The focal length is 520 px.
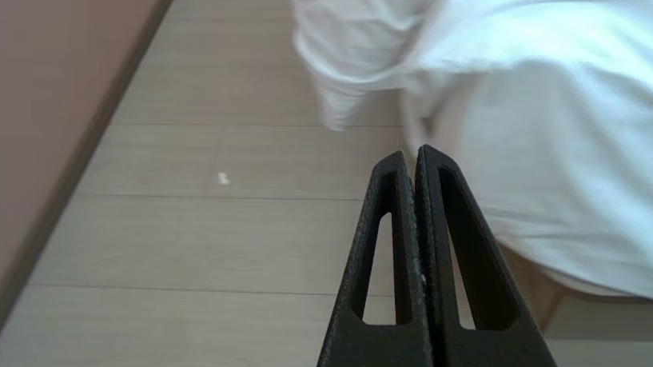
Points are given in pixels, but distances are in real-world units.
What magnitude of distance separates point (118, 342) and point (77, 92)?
0.519 meters

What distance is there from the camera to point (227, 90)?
1215 millimetres

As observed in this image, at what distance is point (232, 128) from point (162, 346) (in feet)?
1.573

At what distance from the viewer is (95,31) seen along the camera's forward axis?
1137 millimetres

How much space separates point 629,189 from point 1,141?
0.921 m

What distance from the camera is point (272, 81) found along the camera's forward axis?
4.005 ft

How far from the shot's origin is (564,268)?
0.481m

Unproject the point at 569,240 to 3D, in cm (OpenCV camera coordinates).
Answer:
(22.2, 5.2, 45.9)

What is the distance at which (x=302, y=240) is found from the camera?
93.1 cm

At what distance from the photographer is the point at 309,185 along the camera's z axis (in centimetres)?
101.1

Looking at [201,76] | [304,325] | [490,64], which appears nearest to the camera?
[490,64]

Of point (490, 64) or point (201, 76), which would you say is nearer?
point (490, 64)

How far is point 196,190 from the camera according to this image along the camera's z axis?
3.386 ft

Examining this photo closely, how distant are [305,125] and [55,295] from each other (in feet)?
1.833

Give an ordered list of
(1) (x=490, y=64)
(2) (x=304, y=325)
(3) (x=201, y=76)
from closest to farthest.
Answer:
(1) (x=490, y=64) → (2) (x=304, y=325) → (3) (x=201, y=76)

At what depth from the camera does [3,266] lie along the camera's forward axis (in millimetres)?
902

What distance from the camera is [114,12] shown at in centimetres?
120.8

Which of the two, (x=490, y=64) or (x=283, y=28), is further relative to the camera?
(x=283, y=28)

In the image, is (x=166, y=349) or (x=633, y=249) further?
(x=166, y=349)

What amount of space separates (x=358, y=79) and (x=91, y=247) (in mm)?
659

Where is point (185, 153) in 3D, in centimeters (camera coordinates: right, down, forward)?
(-28.9, -6.2, 110.0)

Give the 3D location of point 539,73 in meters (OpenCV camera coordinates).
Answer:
(0.157, -0.081, 0.374)

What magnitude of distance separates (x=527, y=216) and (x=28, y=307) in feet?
2.745
